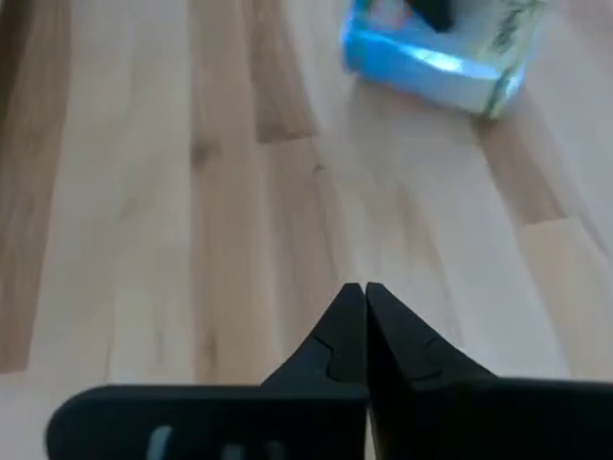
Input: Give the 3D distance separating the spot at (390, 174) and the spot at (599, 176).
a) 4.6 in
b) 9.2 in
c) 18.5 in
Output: a) 4.6 in
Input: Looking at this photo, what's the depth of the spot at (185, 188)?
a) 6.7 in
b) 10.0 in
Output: b) 10.0 in
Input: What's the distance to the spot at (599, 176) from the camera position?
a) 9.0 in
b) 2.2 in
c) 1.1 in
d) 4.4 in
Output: a) 9.0 in
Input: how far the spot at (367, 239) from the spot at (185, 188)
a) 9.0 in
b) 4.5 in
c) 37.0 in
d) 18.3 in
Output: b) 4.5 in
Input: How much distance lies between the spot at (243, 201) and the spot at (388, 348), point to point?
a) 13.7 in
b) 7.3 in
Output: b) 7.3 in
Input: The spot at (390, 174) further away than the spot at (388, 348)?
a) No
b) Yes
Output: b) Yes
